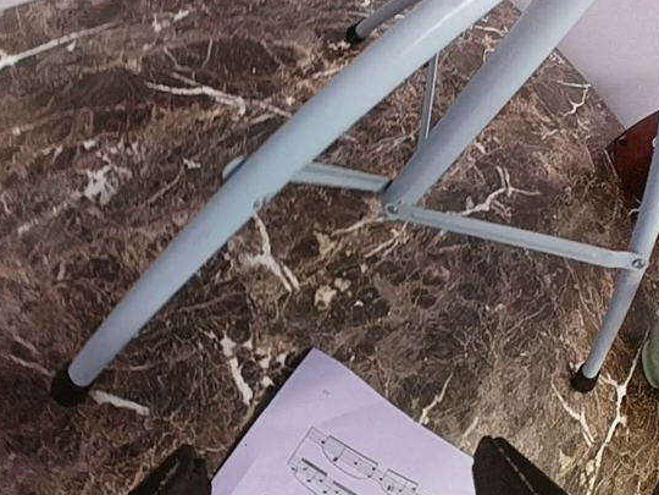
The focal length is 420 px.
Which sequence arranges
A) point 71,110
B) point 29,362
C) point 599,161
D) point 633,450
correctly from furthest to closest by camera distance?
1. point 599,161
2. point 633,450
3. point 71,110
4. point 29,362

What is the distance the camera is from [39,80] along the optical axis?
0.252 m

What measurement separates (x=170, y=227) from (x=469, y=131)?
6.96 inches

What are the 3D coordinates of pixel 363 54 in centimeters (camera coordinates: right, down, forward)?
(0.9, -5.0, 10.0)

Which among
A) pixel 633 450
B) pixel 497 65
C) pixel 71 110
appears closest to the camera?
pixel 497 65

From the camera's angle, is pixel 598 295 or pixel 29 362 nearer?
pixel 29 362

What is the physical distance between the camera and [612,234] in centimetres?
39.5

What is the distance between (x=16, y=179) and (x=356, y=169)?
0.242 meters

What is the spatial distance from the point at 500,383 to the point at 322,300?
0.140 m

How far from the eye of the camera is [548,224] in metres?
0.359

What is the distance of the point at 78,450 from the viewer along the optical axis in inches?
6.73

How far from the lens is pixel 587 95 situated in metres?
0.538

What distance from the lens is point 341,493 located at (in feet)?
0.669

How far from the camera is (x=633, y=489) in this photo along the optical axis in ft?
0.858

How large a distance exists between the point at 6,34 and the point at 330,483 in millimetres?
426

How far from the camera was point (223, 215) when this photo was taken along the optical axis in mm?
119

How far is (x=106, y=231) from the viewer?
0.226 meters

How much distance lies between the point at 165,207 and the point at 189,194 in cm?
1.8

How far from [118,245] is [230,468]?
0.140 metres

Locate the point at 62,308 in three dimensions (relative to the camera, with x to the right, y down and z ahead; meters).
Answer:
(-0.148, 0.034, 0.199)

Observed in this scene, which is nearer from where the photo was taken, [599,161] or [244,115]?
[244,115]

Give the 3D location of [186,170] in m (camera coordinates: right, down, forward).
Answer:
(-0.094, -0.050, 0.261)

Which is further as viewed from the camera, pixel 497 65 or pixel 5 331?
pixel 5 331
